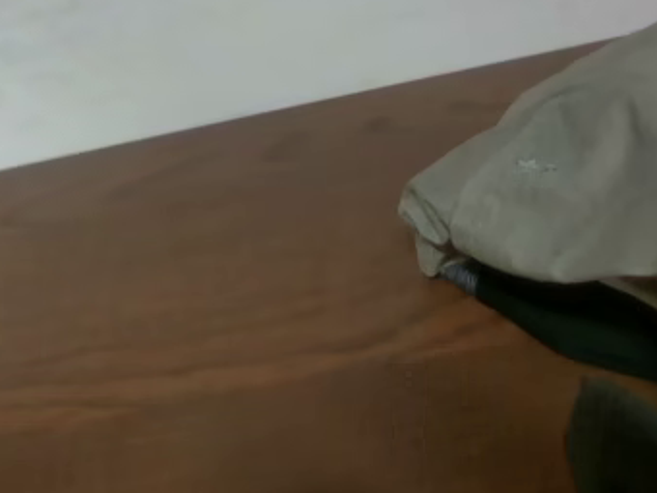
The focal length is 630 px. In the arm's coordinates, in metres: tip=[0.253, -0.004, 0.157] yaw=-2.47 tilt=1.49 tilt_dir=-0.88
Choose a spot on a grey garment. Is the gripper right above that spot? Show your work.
Grey garment: at (594, 186)
Spot straight below the gripper: below the picture
Error right in the picture ≈ 0.114 m
Error up in the picture ≈ 0.147 m
Picture right, in the arm's axes = (cos(yaw), sin(yaw)) = (cos(-2.47), sin(-2.47)) = (-0.783, -0.622)
Picture up, in the arm's axes = (-sin(yaw), cos(yaw)) = (0.622, -0.783)
Move = error right · picture right + error up · picture up = 0.114 · (-0.783, -0.622) + 0.147 · (0.622, -0.783) = (0.002, -0.186) m
New position = tip + move = (0.253, -0.004) + (0.002, -0.186) = (0.255, -0.190) m
Length of the move = √(0.002² + (-0.186)²) = 0.186 m
Lined up (within 0.02 m)? 0.186 ≥ 0.02, so no
